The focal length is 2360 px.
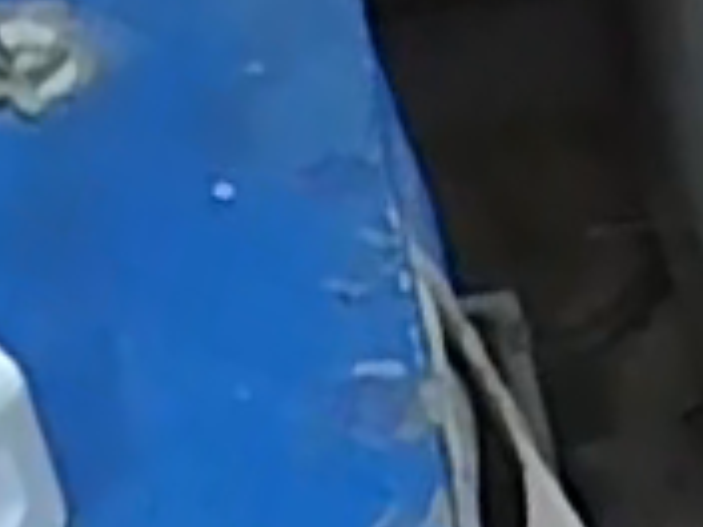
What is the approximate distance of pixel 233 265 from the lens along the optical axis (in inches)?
27.18

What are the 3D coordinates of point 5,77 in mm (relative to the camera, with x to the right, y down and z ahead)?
(-111, -61, 782)

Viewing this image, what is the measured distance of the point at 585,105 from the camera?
169.1cm

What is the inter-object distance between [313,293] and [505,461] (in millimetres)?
74

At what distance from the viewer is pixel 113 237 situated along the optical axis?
2.333 feet

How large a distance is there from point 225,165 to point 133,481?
0.422ft

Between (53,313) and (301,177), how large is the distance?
0.08 m

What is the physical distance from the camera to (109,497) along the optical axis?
62.5 cm

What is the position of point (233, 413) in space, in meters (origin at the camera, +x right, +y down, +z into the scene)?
(-0.031, 0.040, 0.646)

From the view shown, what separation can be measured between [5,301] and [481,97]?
3.137ft

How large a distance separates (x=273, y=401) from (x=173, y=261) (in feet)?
0.24

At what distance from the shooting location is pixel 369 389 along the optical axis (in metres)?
0.63

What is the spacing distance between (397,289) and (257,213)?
0.195 feet

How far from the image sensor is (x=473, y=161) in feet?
5.51

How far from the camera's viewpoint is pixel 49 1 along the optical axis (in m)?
0.81

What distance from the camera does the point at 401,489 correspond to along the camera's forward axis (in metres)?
0.60

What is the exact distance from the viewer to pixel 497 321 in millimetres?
1462

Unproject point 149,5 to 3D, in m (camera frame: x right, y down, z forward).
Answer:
(-0.068, -0.087, 0.806)
